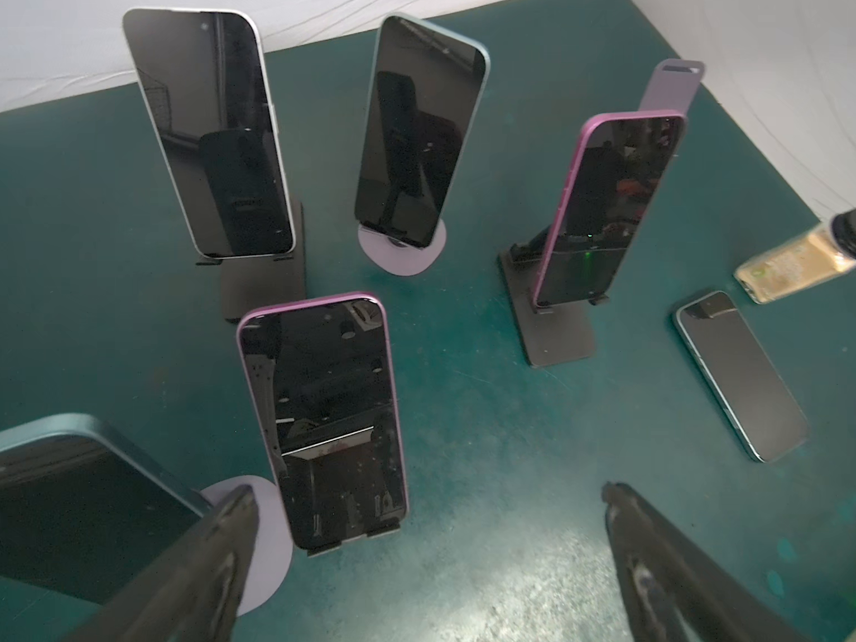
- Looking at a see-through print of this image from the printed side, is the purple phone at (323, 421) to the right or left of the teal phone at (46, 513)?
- Right.
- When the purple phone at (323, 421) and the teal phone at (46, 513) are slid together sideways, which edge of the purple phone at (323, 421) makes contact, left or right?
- Left.
